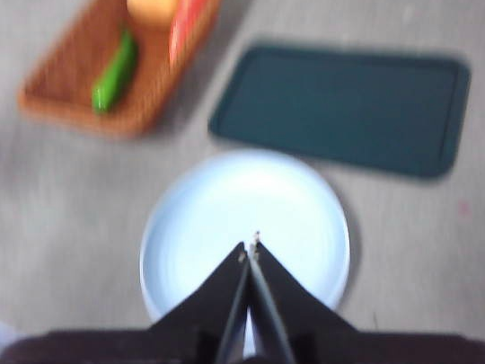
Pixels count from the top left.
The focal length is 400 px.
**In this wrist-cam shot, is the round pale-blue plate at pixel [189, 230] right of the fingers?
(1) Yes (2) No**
2

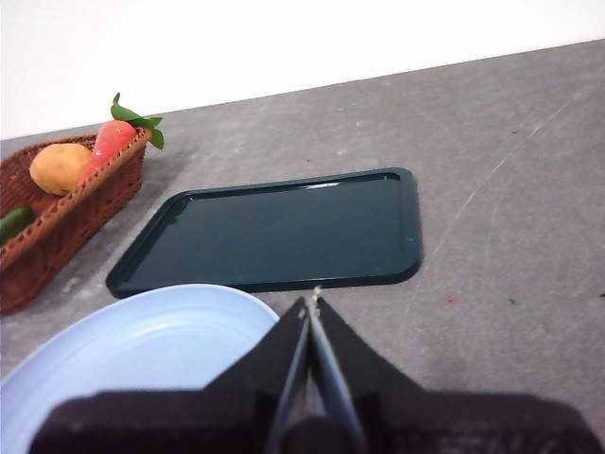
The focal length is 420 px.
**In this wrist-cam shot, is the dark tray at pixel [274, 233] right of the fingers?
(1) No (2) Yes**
1

